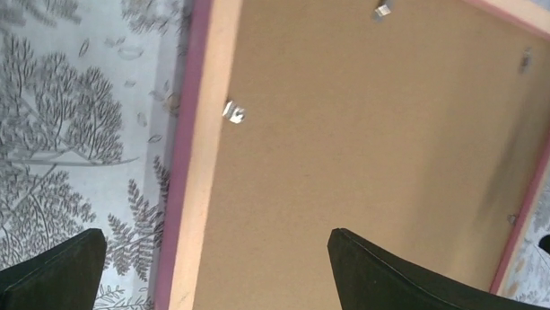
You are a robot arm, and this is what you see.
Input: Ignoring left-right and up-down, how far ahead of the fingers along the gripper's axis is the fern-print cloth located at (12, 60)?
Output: 5.8 centimeters
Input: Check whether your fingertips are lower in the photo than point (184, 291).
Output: No
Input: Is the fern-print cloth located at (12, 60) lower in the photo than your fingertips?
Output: No
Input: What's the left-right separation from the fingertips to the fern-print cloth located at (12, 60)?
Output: Left 8.5 centimeters
